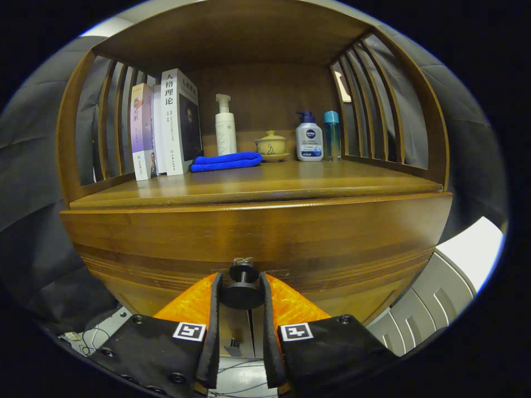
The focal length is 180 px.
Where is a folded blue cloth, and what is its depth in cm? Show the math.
Pixel: (225, 162)
Edge pixels: (191, 165), (262, 158)
Span in the image = sqrt((262 - 191)^2 + (165 - 158)^2) = 71 px
True span ≈ 13.4 cm
Depth = focal length * true span / span in the image = 180 * 13.4 / 71 = 34.0 cm
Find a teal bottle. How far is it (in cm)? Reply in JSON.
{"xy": [332, 134], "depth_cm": 35.8}
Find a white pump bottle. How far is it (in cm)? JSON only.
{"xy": [225, 128], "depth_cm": 36.0}
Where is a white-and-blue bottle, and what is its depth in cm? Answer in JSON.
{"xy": [309, 138], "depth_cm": 36.6}
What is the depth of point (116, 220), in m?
0.16
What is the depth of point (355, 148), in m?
0.38
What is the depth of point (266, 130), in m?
0.45
